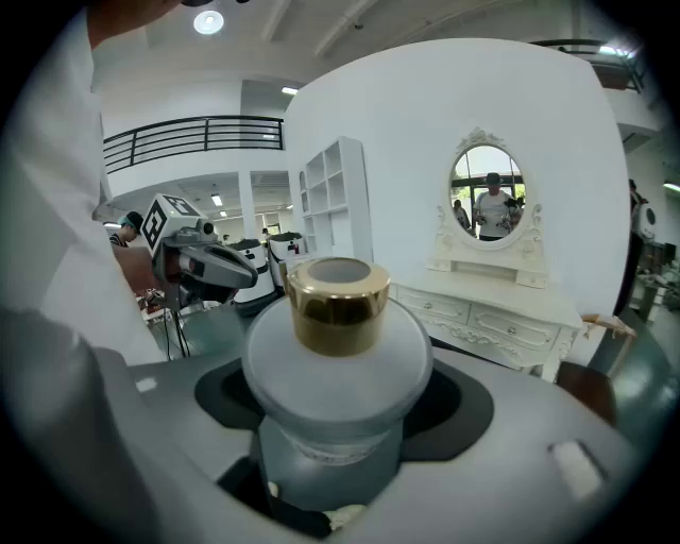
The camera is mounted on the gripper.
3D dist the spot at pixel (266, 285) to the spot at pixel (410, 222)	7.4 feet
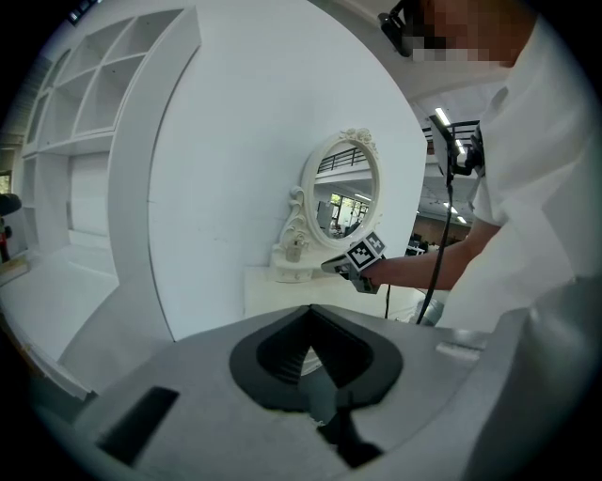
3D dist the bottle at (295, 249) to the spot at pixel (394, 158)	3.3 feet
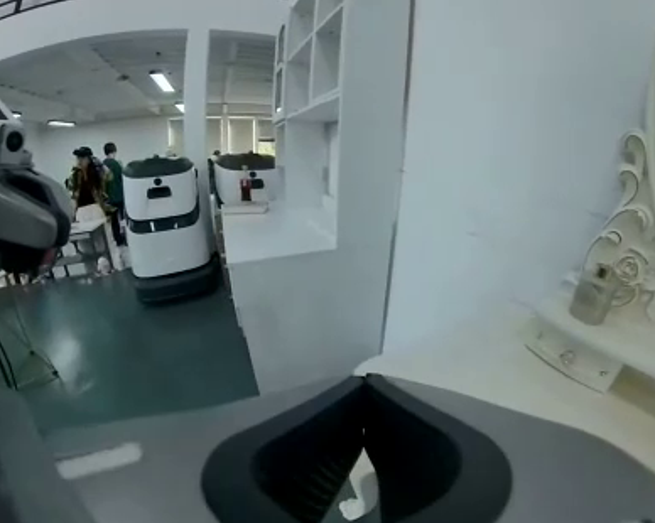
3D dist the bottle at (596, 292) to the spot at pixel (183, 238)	7.8 feet
